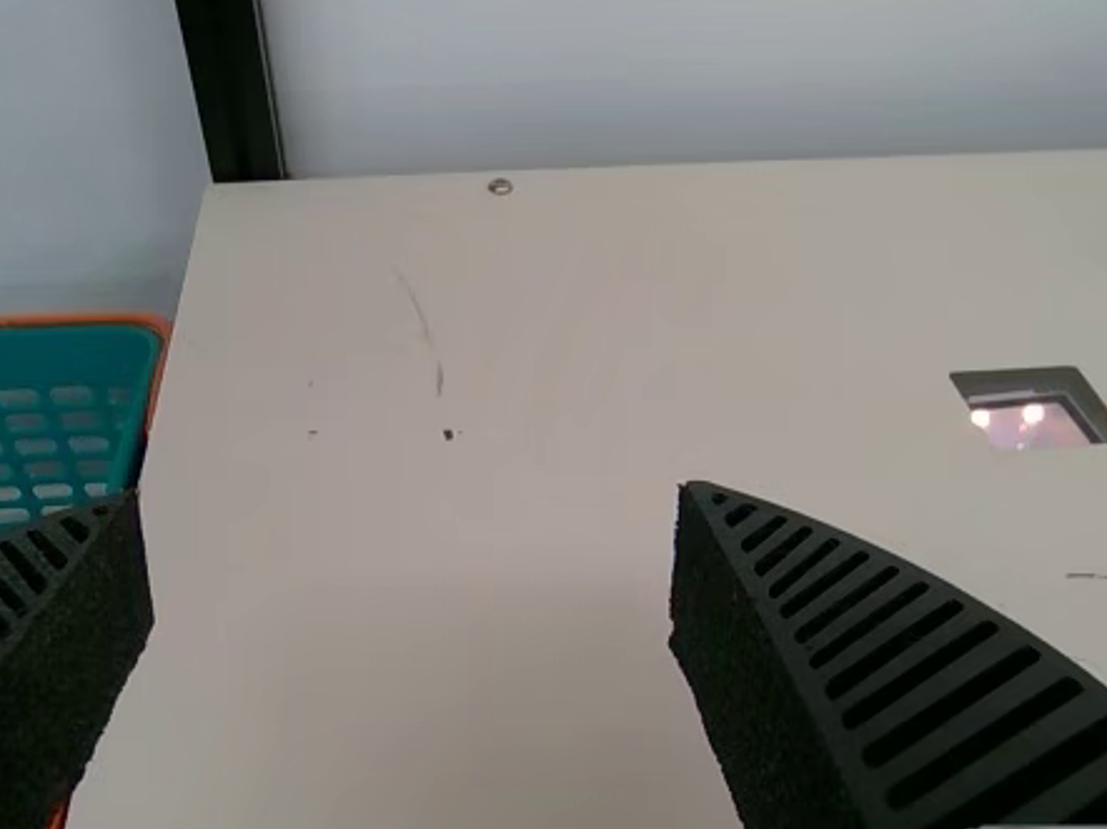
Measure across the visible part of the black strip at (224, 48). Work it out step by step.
Real size ≈ 3.9 cm
Opposite edges: (190, 56), (261, 41)
Size in pixels = √((261 - 190)² + (56 - 41)²) = 73 px
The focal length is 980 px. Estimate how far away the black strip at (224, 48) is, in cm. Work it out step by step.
Depth = focal length × real size / size in pixels = 980 × 3.9 / 73 = 52.4 cm
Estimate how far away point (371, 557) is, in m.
0.38
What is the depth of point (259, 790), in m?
0.32
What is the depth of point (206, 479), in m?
0.41
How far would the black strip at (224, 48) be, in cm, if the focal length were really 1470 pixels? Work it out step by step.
Depth = focal length × real size / size in pixels = 1470 × 3.9 / 73 = 78.5 cm
